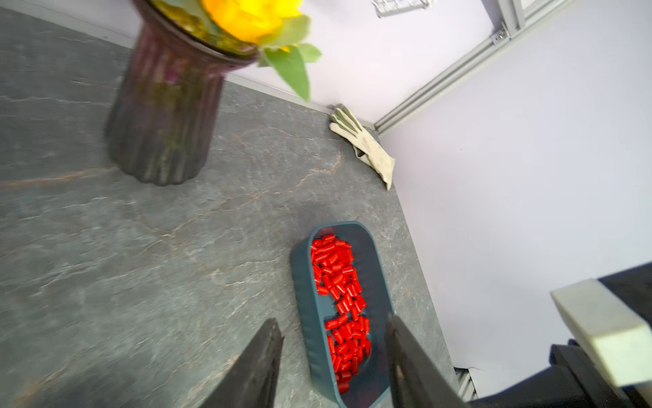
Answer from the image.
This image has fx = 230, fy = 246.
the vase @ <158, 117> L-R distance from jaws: Left: 160 millimetres
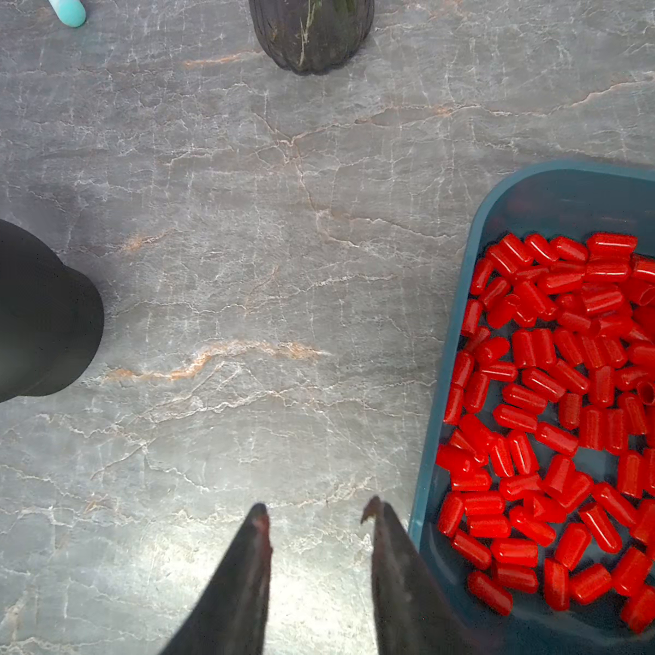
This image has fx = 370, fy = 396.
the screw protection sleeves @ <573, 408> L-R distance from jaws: Right: 152 millimetres
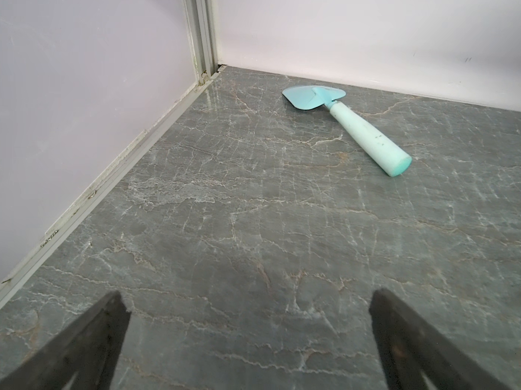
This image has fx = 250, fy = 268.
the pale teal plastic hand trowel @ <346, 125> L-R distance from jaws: Right: 120 millimetres
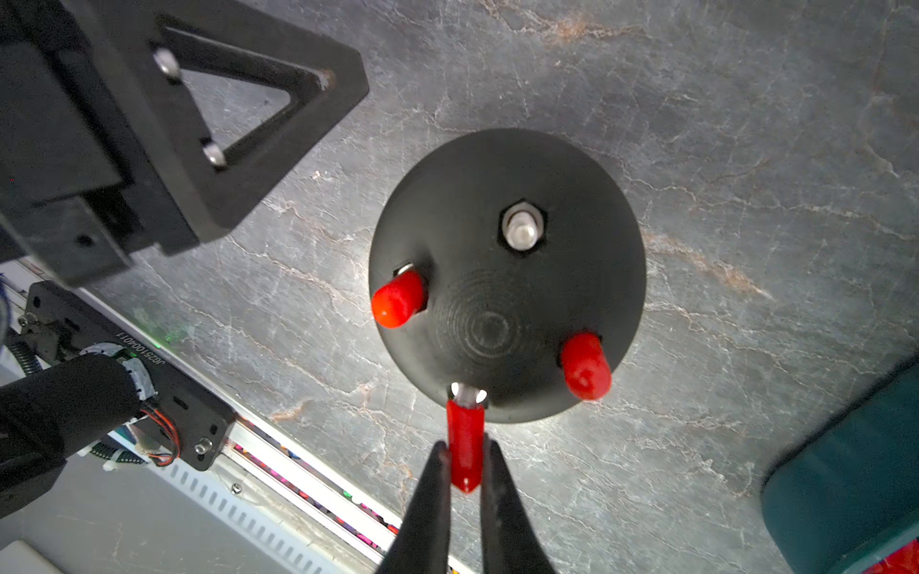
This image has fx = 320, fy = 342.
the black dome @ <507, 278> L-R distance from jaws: Right: 13 millimetres
